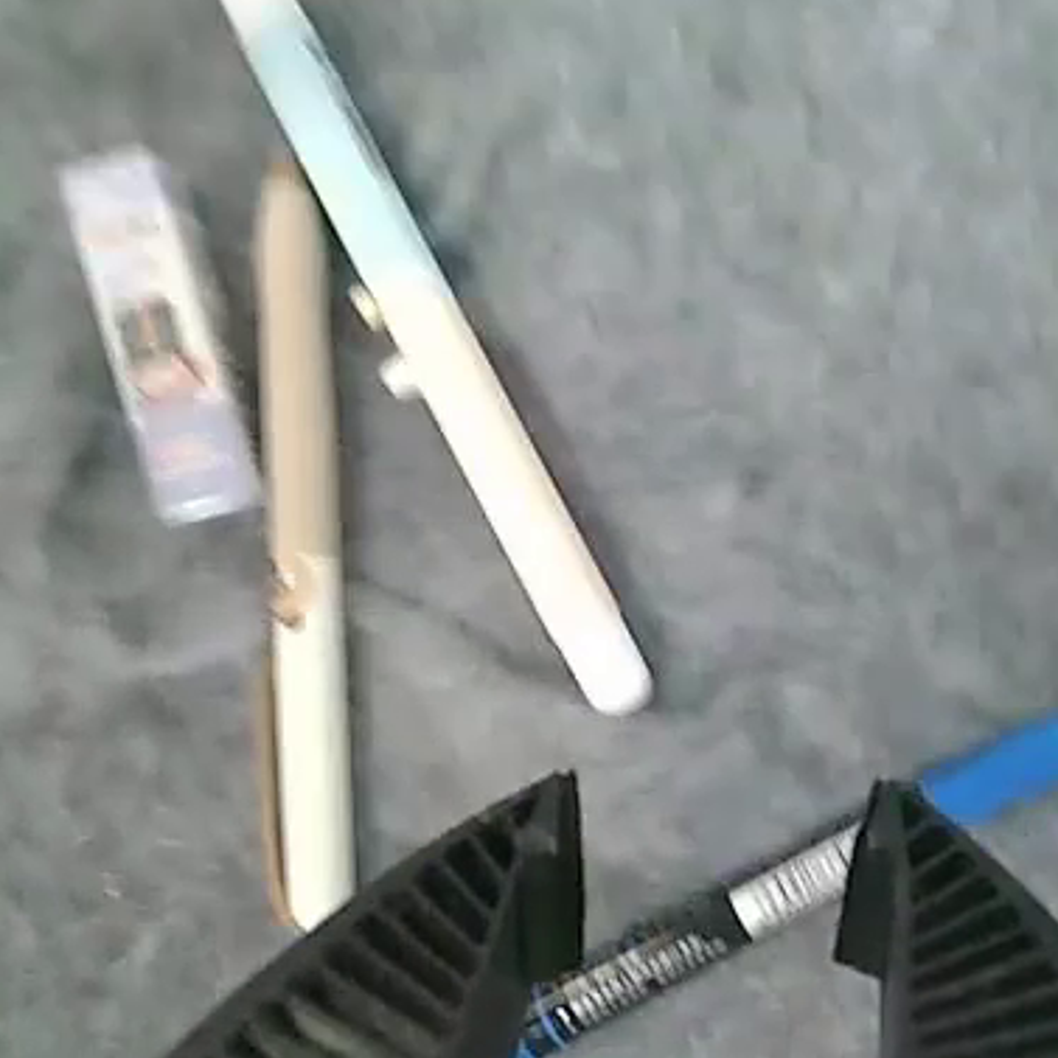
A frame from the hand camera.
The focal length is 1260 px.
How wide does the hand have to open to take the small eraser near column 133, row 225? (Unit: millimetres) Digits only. 18
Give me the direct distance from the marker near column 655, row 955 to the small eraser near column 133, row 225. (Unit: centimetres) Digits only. 14.8
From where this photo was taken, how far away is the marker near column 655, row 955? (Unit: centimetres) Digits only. 21.2
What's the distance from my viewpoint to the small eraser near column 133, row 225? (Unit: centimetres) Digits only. 20.9
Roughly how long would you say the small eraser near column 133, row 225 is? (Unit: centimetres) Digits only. 6.2
